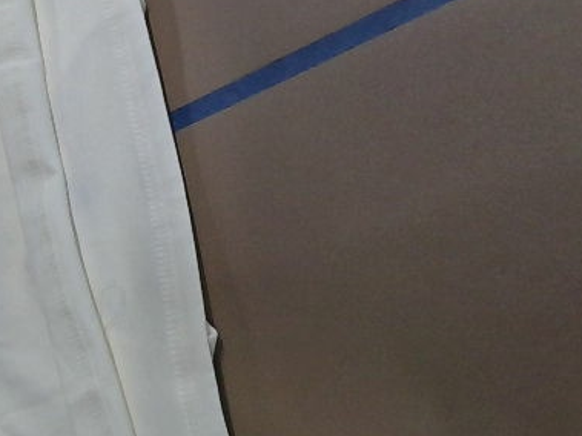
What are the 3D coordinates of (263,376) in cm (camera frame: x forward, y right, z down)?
(29.9, -1.2, 6.8)

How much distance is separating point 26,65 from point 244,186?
0.14 meters

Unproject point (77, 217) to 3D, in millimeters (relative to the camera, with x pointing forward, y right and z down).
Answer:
(343, -104, 0)

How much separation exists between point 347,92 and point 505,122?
6.4cm

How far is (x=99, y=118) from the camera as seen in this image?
1.127 ft

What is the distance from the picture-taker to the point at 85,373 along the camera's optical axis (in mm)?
331

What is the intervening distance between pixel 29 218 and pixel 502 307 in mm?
231

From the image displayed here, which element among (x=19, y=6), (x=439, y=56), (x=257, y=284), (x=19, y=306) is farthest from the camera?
(x=19, y=6)

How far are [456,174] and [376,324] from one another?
0.217 ft

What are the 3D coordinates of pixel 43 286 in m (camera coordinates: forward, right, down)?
(0.346, -0.123, 0.034)

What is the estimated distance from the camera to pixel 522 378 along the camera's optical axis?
10.15 inches

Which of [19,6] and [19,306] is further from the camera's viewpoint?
[19,6]

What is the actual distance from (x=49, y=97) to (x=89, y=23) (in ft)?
0.14

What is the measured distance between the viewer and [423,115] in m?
0.28

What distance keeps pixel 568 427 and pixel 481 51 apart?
142mm

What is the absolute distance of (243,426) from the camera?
0.30 metres

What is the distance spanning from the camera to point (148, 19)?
343mm

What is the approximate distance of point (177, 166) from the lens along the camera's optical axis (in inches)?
12.71

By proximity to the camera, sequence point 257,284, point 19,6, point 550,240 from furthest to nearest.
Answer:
point 19,6, point 257,284, point 550,240

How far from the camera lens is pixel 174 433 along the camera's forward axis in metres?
0.31

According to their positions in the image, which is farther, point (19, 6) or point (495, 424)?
point (19, 6)

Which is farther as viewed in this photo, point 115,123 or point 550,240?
point 115,123

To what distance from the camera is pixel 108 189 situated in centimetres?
33.6
